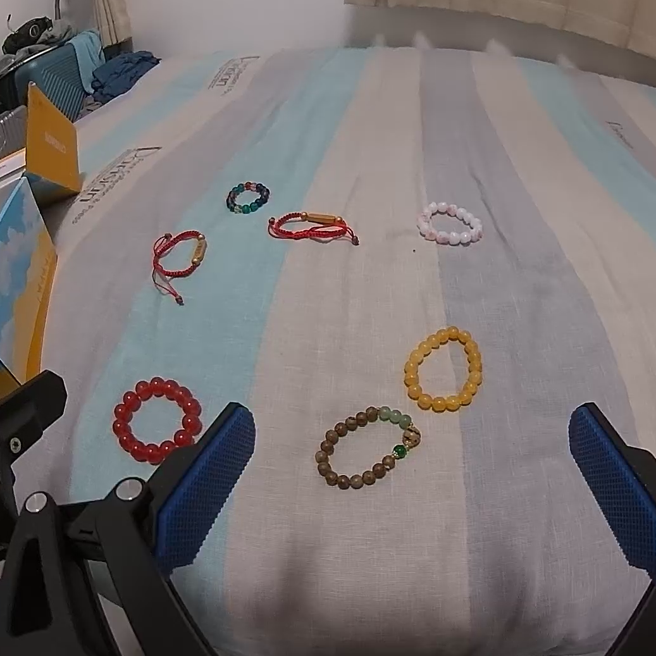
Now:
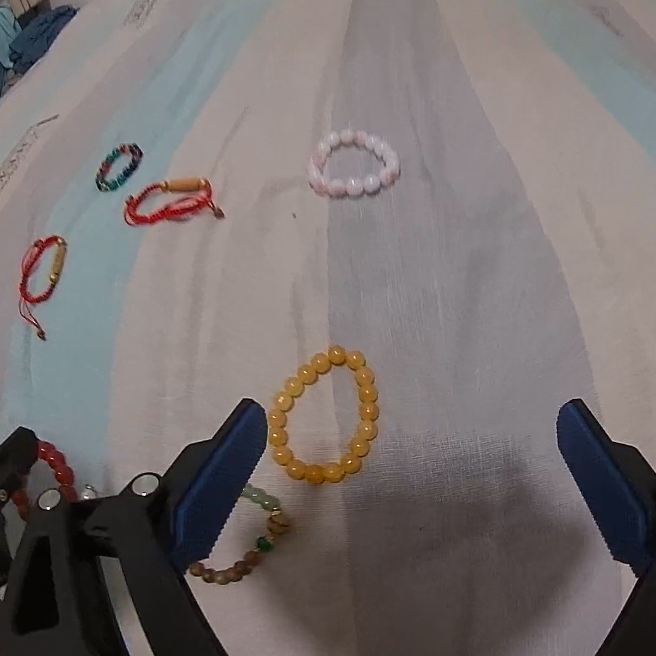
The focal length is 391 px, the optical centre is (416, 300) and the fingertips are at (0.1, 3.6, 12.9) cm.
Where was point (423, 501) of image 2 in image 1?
[513, 426]
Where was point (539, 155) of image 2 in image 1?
[573, 233]
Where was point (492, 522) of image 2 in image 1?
[560, 444]
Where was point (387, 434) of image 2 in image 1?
[488, 382]
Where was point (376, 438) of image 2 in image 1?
[481, 384]
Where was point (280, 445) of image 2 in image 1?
[413, 385]
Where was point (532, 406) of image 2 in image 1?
[580, 373]
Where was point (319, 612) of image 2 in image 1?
[440, 505]
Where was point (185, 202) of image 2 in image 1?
[327, 228]
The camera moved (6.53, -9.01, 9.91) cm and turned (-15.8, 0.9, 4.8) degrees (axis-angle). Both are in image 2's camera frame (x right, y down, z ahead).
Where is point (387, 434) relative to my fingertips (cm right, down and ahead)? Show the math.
Same point in image 1: (488, 382)
Lens distortion: small
Without the rotation = (488, 382) rotated by (15.8, -0.9, -4.8) degrees = (482, 267)
Shift in y = 267 - 434 = -167 px
Pixels from centre = 267 - 300 = -33 px
Depth = (focal length * move down - pixels from centre * move ahead) / shift = (391 * (-9.01) - (-33) * 9.91) / (-167) = (-3522.91 - (-327.03)) / (-167) = -3195.88 / (-167) = 19.1 cm
Right of the camera ~ -1.5 cm
Down from the camera ~ 6.8 cm
Offset = (right, down, depth) - fingertips = (-1.5, 6.8, 19.1) - (0.1, 3.6, 12.9) = (-1.6, 3.2, 6.2) cm
Would closing now pinch that exact spot? no
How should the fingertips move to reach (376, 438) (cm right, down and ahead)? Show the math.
Same point in image 1: (481, 384)
Lens distortion: small
Without the rotation = (481, 384) rotated by (15.8, -0.9, -4.8) degrees = (476, 270)
Shift in y = 270 - 438 = -168 px
Pixels from centre = 270 - 300 = -30 px
Depth = (focal length * move down - pixels from centre * move ahead) / shift = (391 * (-9.01) - (-30) * 9.91) / (-168) = (-3522.91 - (-297.3)) / (-168) = -3225.61 / (-168) = 19.2 cm
Right of the camera ~ -2.1 cm
Down from the camera ~ 7.1 cm
Offset = (right, down, depth) - fingertips = (-2.1, 7.1, 19.2) - (0.1, 3.6, 12.9) = (-2.2, 3.5, 6.3) cm
Would closing now pinch that exact spot? no
